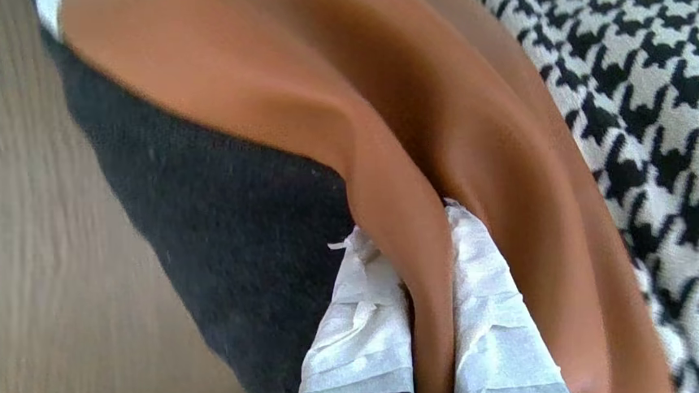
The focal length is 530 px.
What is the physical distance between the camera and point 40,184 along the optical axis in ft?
1.390

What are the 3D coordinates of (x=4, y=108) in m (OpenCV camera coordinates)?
(-0.251, -0.063, 0.402)

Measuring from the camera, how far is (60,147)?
1.405ft

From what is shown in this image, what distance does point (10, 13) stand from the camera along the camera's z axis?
1.299ft

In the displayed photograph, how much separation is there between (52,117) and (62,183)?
0.168 feet

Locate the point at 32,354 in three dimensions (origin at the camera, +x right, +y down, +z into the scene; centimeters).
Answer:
(-26.2, 13.1, 43.8)

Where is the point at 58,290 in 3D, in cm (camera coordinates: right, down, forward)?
(-24.1, 7.8, 44.3)

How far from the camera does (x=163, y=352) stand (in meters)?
0.508

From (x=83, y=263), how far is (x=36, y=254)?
0.117 ft

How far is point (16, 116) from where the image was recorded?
0.407m

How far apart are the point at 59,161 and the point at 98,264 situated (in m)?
0.092

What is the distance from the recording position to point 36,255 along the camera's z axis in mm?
429

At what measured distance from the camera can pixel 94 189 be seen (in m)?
0.448

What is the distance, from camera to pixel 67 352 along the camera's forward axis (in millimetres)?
454

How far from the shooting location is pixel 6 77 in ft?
1.313
